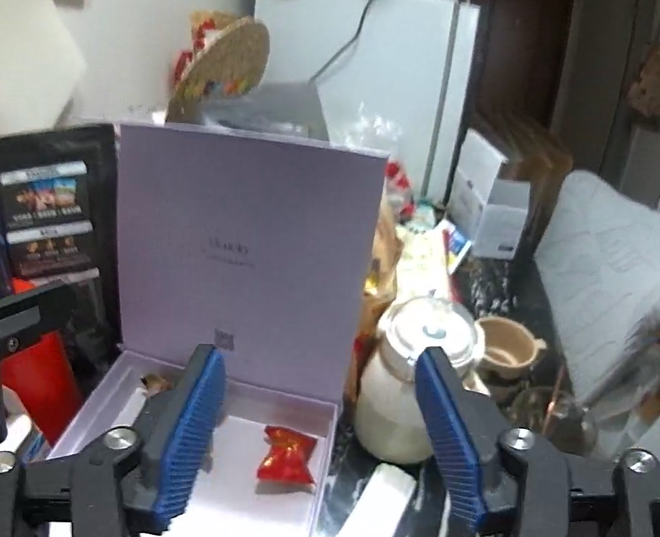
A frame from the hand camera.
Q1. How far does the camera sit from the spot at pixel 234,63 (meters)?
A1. approximately 0.583 m

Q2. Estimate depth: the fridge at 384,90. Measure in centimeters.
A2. approximately 89.5 cm

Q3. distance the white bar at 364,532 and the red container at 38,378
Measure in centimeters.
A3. approximately 29.7 cm

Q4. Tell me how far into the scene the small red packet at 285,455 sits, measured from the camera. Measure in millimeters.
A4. approximately 351 mm

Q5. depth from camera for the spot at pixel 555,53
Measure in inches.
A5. approximately 116.7 in

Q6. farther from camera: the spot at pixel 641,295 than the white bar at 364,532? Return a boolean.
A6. true

